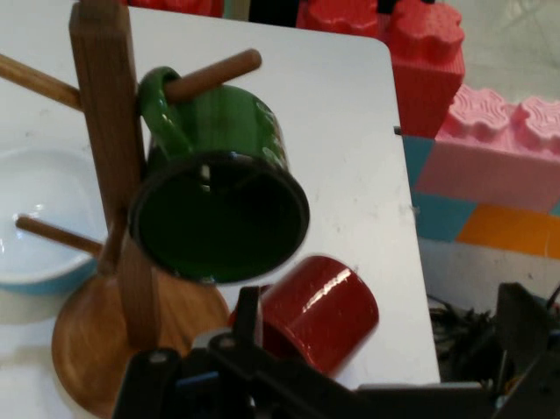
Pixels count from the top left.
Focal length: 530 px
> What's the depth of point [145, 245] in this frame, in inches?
Approximately 10.7 in.
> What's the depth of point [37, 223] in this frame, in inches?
Approximately 12.6 in.
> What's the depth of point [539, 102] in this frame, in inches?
Approximately 42.6 in.
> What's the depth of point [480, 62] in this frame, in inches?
Approximately 72.4 in.
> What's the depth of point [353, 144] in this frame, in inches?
Approximately 25.7 in.
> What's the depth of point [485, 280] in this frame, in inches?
Approximately 47.1 in.
